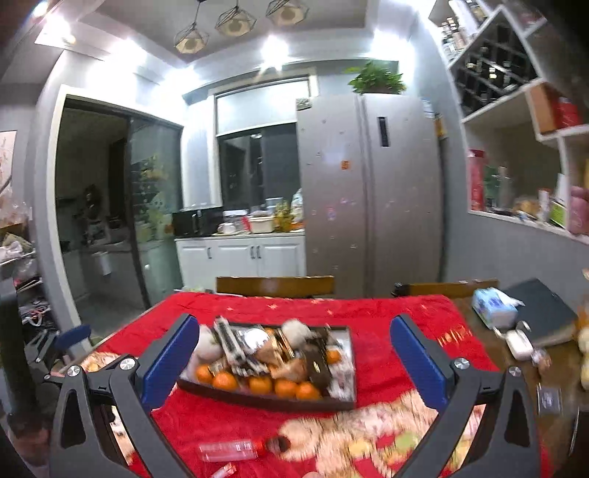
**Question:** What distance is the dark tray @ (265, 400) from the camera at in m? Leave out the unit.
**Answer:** 0.283

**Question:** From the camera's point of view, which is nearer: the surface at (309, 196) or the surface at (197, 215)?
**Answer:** surface at (309, 196)

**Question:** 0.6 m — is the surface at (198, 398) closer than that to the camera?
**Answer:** Yes

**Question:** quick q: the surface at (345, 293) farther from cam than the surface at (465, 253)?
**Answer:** Yes

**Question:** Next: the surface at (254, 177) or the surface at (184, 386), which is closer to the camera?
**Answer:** surface at (184, 386)

